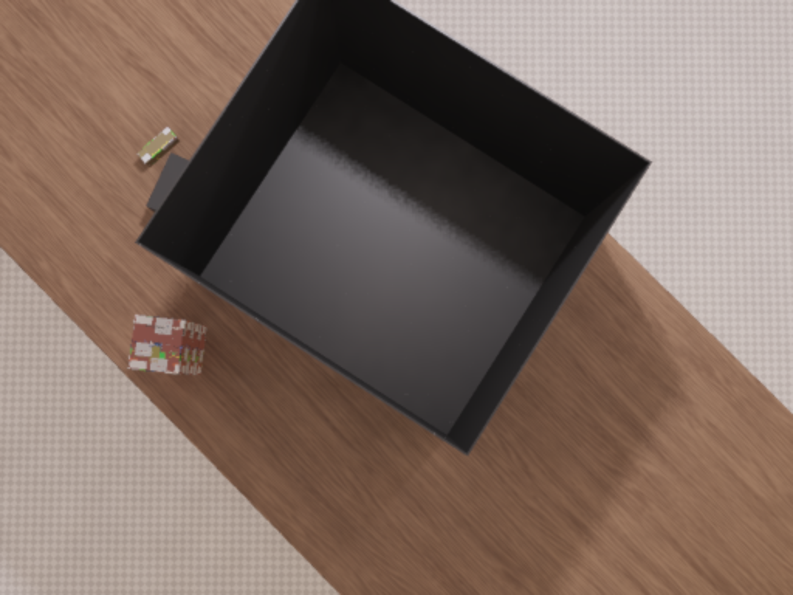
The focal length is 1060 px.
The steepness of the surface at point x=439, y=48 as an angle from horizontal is 90 deg.
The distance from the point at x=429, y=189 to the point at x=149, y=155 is 0.354 meters.
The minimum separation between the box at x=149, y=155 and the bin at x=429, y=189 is 0.115 meters.
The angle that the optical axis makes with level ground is 86 deg.
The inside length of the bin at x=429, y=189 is 0.369 meters.
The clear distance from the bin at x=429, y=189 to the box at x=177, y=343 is 0.046 meters.
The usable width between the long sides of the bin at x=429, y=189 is 0.327 meters.
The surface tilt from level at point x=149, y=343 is 0 deg.
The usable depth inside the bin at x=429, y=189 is 0.336 meters.
